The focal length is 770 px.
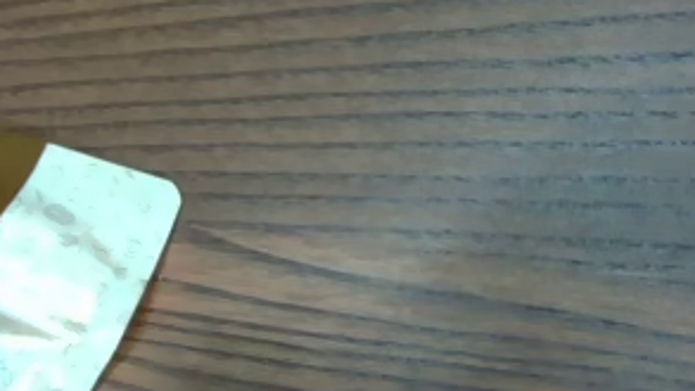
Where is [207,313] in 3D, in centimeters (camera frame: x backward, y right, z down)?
(-20.7, -3.7, 3.1)

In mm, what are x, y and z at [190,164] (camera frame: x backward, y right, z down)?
(-214, -44, -9)

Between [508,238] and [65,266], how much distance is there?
0.376 feet

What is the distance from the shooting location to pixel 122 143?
21.9 centimetres

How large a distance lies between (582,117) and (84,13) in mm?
147

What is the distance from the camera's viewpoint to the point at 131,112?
220 mm

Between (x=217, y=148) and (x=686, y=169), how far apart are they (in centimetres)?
12.2

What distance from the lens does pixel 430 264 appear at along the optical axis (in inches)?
7.77

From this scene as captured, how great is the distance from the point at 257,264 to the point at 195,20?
73 mm

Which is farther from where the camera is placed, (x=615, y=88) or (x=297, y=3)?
(x=297, y=3)

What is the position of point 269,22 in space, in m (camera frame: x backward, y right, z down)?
(-0.215, -0.022, -0.049)

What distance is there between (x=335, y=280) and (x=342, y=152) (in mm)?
34

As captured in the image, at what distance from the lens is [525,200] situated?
0.195m

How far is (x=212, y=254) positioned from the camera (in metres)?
0.209

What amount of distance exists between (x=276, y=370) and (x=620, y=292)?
88mm

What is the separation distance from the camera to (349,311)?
7.86 inches

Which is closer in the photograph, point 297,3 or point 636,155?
point 636,155

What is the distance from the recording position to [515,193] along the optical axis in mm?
195

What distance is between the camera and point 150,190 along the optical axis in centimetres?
21.2

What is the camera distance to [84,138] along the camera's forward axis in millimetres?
221
